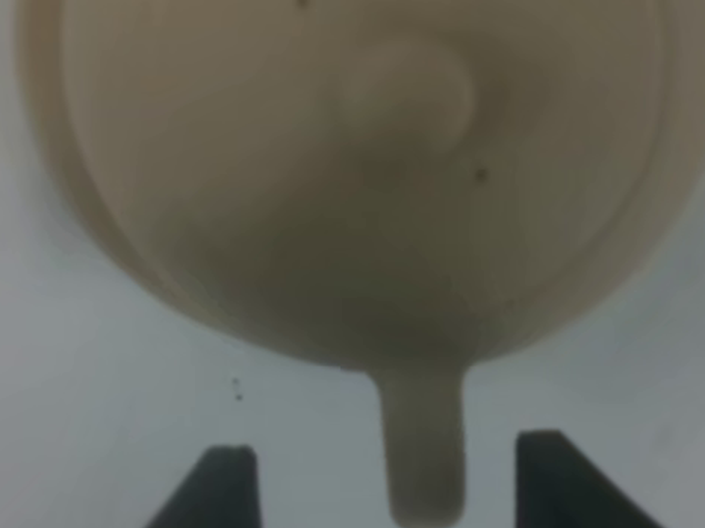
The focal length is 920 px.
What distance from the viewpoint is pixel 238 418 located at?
7.21 inches

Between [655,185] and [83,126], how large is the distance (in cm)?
10.4

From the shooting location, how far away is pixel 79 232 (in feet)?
0.560

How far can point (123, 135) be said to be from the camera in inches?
6.38

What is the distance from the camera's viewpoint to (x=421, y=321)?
0.570 feet

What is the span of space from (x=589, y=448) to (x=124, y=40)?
12.0 centimetres

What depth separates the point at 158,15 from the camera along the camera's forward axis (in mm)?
156

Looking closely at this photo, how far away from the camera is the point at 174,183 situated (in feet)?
0.538

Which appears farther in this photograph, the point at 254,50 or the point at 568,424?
the point at 568,424

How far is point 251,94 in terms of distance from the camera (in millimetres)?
160

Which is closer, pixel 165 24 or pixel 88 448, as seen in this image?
pixel 165 24

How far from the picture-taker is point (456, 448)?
18.8 centimetres

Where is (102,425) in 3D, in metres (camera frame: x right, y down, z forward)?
(-0.049, 0.032, 0.182)

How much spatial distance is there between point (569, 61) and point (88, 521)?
0.422 feet

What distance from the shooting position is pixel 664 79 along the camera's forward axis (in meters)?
0.165

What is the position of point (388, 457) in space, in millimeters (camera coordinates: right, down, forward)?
(7, 39, 187)

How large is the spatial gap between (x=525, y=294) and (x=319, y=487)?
0.058 meters

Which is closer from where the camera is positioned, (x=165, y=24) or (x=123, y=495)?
(x=165, y=24)

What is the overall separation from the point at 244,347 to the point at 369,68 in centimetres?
5.9

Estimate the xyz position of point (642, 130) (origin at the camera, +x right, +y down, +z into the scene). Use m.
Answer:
(0.052, -0.024, 0.167)
